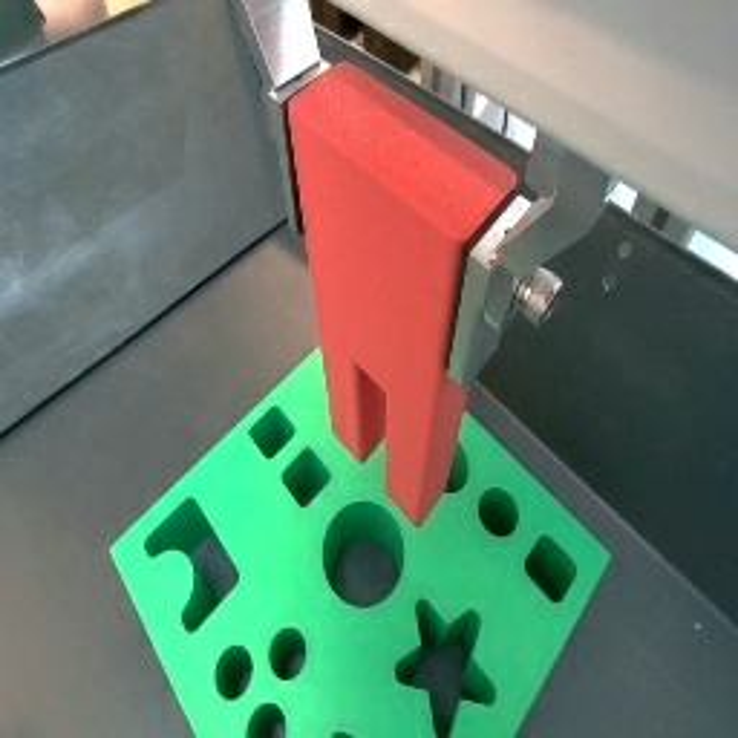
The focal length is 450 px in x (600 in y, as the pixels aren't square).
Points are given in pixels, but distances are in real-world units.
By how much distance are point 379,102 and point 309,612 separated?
8.68 inches

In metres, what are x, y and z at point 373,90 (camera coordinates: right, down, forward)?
(0.003, -0.057, 0.123)

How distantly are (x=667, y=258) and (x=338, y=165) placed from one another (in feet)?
0.784

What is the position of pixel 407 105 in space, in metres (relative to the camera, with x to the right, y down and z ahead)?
(0.013, -0.053, 0.119)

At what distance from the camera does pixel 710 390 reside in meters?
0.269

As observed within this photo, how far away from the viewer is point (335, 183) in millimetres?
123

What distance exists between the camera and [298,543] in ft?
0.938

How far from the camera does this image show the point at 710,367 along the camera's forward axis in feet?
0.872

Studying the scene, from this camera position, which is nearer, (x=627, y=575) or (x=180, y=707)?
(x=180, y=707)

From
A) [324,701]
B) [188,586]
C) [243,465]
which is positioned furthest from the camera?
[243,465]

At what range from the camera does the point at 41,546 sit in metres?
0.341

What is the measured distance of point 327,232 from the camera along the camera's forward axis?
139 millimetres

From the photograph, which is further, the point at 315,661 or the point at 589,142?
the point at 315,661

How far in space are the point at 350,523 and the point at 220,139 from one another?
35.6 cm

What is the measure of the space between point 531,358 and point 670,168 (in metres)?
0.303

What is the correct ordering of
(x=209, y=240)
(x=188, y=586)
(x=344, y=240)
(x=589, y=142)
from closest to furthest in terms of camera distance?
(x=589, y=142) < (x=344, y=240) < (x=188, y=586) < (x=209, y=240)

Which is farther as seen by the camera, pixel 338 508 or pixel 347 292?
pixel 338 508

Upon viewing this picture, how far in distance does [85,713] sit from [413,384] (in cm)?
29.2

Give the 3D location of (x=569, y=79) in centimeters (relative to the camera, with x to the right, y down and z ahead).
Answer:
(3.2, -3.3, 6.9)

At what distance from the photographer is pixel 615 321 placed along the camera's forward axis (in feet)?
0.983

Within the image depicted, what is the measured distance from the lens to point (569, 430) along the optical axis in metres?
0.347

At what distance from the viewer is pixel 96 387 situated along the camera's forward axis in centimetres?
41.1

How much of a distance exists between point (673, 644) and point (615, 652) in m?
0.039
